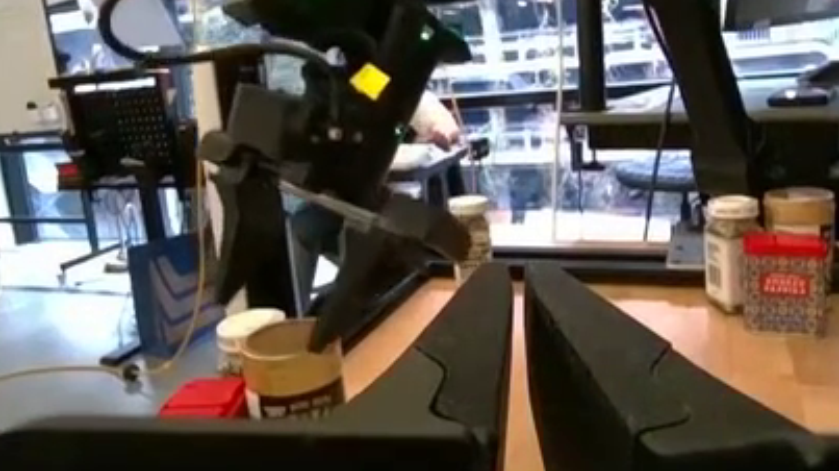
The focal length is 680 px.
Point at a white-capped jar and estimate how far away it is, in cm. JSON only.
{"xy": [733, 209], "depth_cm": 63.9}
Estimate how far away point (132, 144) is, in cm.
240.9
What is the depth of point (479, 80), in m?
3.492
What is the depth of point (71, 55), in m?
3.771
